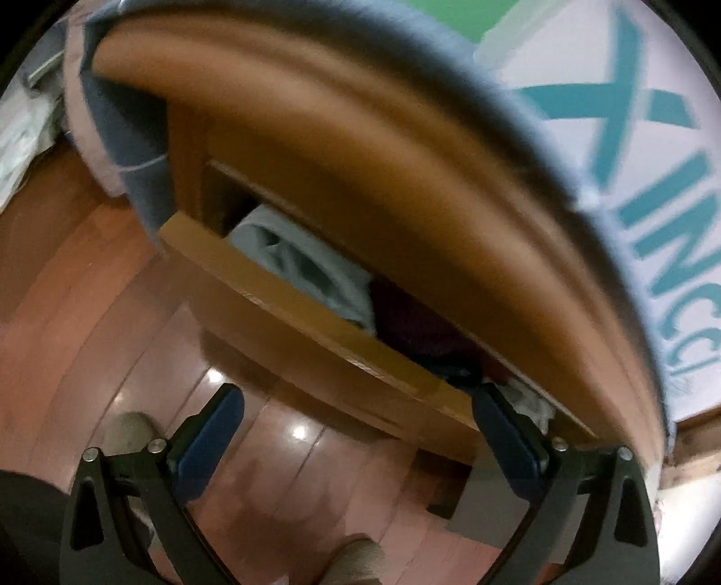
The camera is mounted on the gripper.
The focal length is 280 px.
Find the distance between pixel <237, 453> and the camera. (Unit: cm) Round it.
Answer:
40
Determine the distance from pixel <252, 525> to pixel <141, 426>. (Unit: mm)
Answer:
260
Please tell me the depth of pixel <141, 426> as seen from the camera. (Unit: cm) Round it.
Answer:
32
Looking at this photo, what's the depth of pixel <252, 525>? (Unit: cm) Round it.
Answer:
35
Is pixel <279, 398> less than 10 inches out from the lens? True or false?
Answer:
false
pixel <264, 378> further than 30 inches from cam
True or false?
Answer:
false
